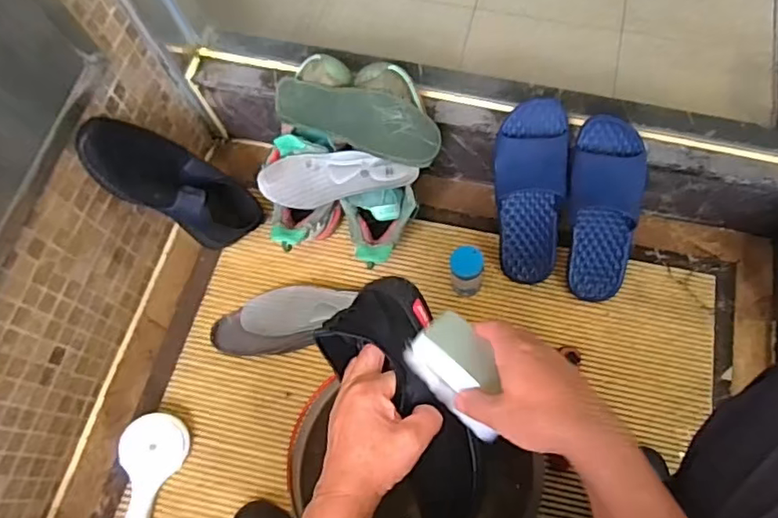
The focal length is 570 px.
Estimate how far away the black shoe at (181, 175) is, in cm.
80.4
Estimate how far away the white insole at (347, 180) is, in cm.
80.8
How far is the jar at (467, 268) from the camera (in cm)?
85.2
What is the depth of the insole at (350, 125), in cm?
81.5
